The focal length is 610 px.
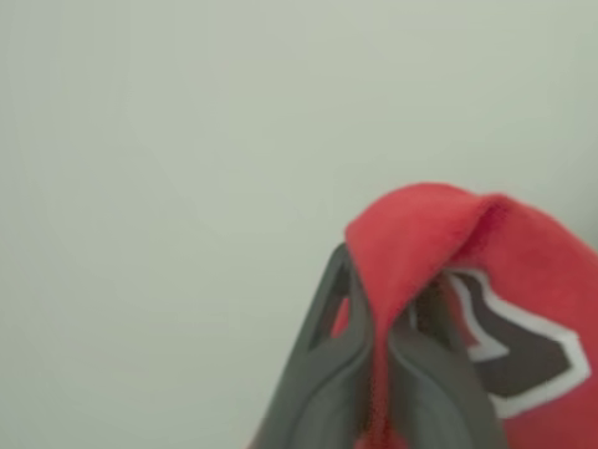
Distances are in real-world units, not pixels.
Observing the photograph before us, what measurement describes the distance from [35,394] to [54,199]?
0.208 metres

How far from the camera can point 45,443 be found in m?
0.704

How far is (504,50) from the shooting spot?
0.829 metres

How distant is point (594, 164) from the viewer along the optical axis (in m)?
0.952

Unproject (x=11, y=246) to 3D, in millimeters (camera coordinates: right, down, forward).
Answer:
(-283, 20, 652)

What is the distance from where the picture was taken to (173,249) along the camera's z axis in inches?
28.10

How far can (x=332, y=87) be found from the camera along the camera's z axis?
2.437ft

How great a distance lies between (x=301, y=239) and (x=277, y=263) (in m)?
0.041

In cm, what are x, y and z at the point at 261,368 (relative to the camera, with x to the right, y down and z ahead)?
(-4.4, 17.7, 78.7)

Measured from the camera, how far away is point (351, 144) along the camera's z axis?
0.770 meters

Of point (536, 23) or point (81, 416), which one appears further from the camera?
point (536, 23)

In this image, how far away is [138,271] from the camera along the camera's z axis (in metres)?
0.704

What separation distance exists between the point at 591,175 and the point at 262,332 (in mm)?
594

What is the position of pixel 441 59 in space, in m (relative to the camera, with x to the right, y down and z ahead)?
(0.193, -0.224, 0.793)

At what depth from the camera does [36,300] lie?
2.204 feet

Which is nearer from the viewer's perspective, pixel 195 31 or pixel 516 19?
pixel 195 31

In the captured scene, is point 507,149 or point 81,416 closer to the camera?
point 81,416

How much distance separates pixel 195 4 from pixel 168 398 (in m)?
0.447

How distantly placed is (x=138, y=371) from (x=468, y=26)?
600mm

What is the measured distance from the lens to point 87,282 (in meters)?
0.686

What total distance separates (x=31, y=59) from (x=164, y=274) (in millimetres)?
262
